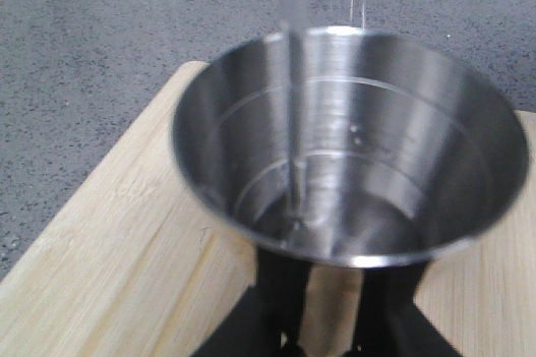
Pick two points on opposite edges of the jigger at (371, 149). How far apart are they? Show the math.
Real span ≈ 4.6 cm
Opposite edges: (173, 120), (527, 173)
Apparent span = sqrt((527 - 173)^2 + (173 - 120)^2) = 358 px
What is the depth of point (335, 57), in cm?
8.5
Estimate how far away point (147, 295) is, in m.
0.20
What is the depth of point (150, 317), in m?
0.19
